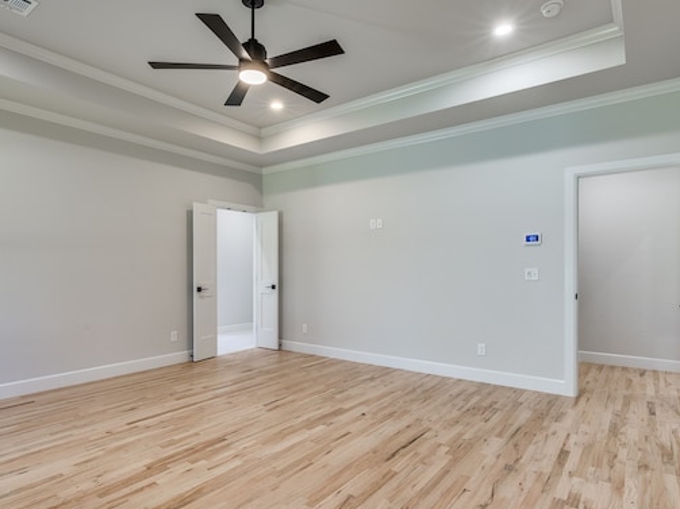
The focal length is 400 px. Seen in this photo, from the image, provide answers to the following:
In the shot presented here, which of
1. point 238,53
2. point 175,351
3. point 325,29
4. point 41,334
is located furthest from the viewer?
point 175,351

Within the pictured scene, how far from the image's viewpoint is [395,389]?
423 cm

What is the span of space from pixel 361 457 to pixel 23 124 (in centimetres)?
455

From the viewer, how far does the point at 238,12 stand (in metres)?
3.18

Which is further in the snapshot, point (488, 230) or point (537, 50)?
point (488, 230)

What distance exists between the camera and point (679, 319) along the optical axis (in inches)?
197

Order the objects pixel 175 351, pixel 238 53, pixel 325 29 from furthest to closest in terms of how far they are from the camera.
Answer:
pixel 175 351 > pixel 325 29 > pixel 238 53

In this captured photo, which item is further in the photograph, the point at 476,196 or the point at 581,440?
the point at 476,196

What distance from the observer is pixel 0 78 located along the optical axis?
3449 mm

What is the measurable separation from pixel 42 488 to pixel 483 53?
4.69 metres

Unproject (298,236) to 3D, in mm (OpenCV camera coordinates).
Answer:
(-662, -256, 6272)

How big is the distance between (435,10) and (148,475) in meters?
3.83

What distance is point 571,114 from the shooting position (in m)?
4.21

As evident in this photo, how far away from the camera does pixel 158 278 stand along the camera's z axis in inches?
202

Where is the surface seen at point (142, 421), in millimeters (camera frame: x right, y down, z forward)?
(-1667, 1418, 3235)

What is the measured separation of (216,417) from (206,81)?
11.0 feet

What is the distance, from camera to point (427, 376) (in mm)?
4773

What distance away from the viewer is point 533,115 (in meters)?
4.38

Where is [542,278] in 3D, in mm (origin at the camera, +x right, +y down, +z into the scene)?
(2095, 266, 4243)

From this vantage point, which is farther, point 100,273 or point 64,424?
point 100,273

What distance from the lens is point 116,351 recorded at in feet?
15.3

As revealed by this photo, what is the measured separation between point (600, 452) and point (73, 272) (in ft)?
17.0

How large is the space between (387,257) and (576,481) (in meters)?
3.32
